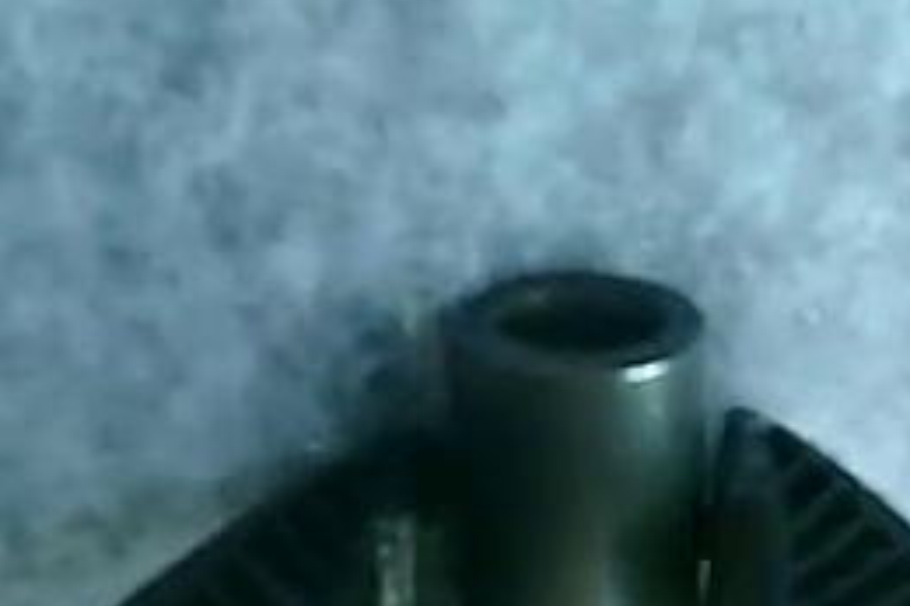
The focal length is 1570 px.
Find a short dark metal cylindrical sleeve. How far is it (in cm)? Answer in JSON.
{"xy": [572, 369], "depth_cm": 10.1}
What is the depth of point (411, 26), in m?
0.106
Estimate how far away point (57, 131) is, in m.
0.099
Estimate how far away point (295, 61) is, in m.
0.104
